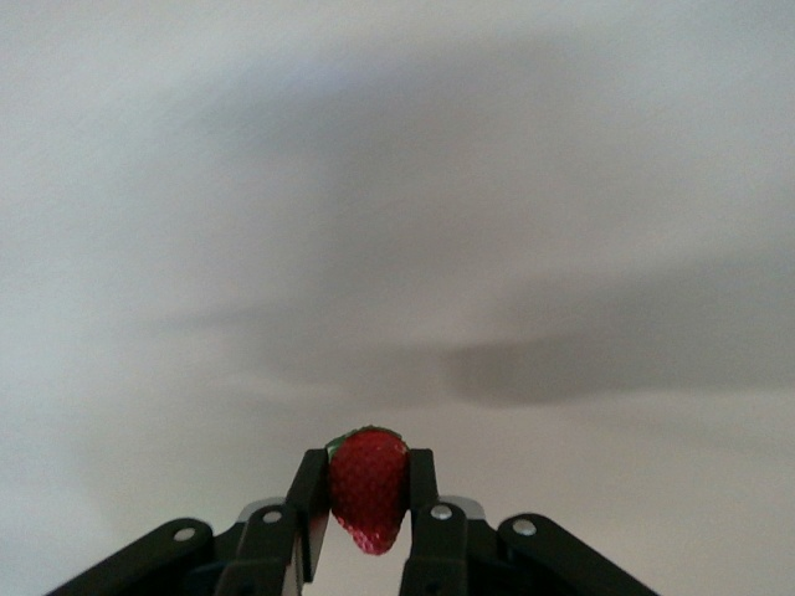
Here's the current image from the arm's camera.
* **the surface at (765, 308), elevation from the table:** 0.000 m
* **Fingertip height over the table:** 0.055 m
